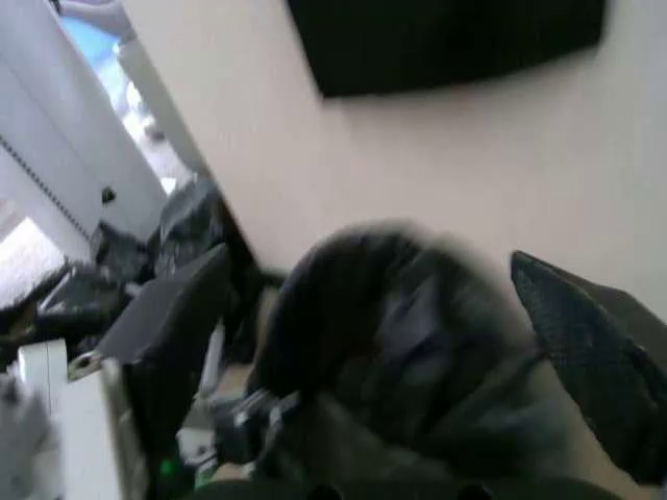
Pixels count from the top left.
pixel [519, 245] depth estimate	47.6 centimeters
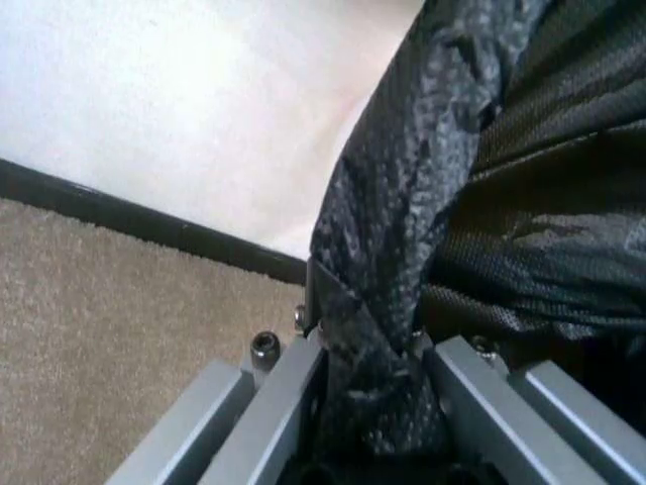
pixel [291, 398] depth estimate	7.4 centimeters
